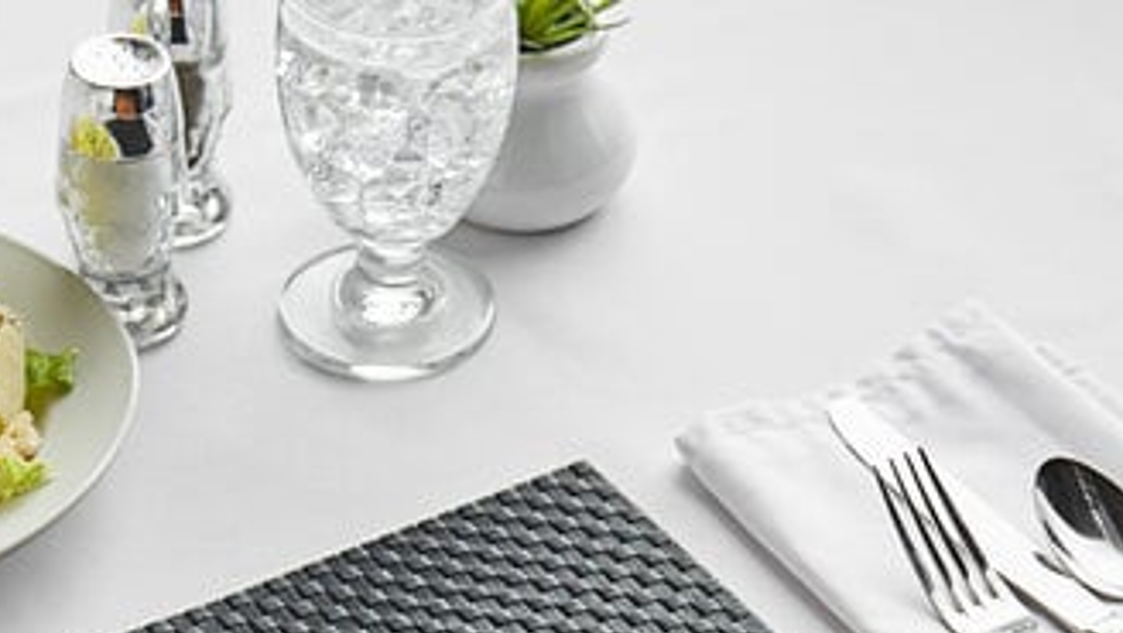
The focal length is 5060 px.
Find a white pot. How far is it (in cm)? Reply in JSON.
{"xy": [559, 141], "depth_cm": 157.2}
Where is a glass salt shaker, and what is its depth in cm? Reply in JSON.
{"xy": [124, 179], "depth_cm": 151.0}
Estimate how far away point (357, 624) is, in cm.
145.2
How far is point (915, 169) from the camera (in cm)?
162.4
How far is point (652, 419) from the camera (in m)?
1.525
